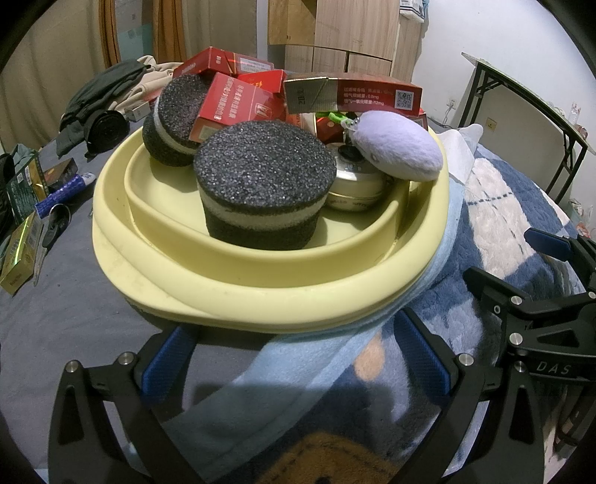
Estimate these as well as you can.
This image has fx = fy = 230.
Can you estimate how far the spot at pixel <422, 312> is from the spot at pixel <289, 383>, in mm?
Approximately 81mm.
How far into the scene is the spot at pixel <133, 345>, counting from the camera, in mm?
Approximately 87mm.
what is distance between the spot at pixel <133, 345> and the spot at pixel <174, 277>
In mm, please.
Approximately 60mm.
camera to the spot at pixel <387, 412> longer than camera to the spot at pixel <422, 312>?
No.
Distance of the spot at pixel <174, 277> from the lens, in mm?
Approximately 72mm.
